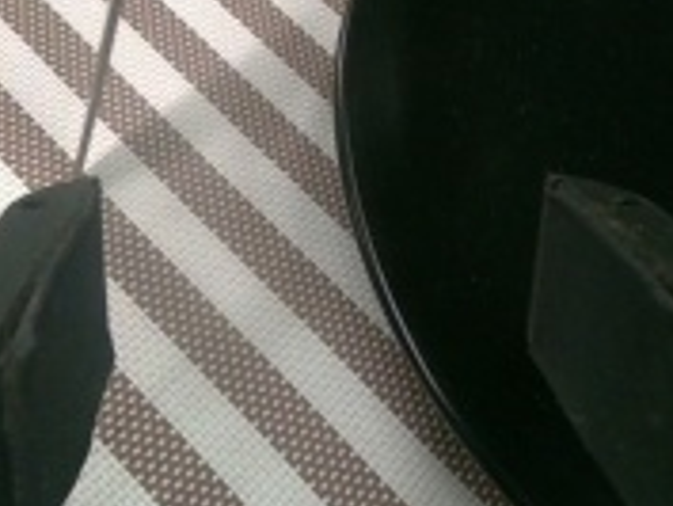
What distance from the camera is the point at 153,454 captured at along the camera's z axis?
15.1 centimetres

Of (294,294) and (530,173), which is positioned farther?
(530,173)

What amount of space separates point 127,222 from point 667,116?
0.137 meters

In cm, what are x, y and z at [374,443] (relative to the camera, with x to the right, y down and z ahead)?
(0.7, 3.6, 16.5)

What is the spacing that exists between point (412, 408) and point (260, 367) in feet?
0.104

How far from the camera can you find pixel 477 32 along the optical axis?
0.203 meters

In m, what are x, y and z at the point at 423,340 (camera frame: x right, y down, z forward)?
(0.015, 0.015, 0.146)

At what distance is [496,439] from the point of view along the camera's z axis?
14.5 cm

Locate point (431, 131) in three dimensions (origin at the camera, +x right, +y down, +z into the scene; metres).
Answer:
(0.021, -0.027, 0.184)

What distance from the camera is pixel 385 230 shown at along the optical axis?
0.156 meters

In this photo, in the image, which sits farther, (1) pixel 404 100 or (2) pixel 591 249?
(1) pixel 404 100

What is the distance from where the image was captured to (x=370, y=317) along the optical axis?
0.175m

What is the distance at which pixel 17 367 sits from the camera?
2.62 inches

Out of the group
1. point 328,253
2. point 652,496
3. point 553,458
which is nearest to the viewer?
point 652,496

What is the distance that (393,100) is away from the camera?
17.7 cm

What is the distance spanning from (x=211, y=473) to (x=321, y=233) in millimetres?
56

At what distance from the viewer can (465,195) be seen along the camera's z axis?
0.183 metres

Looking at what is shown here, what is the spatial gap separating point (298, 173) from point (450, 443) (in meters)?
0.065

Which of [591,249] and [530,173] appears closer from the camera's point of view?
[591,249]

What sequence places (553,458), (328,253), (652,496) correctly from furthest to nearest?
(328,253) → (553,458) → (652,496)

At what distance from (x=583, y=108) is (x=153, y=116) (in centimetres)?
10.5

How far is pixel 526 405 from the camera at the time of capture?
163 millimetres

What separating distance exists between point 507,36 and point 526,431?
100 millimetres
